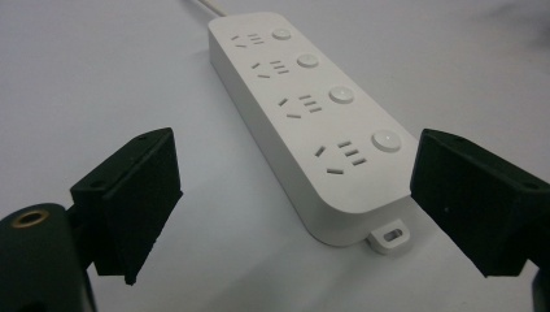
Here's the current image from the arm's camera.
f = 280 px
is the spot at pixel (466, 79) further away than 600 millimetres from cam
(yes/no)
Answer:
no
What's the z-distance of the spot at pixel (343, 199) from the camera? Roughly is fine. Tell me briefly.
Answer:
126 millimetres.
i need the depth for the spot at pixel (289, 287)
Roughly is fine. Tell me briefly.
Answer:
About 128 millimetres.
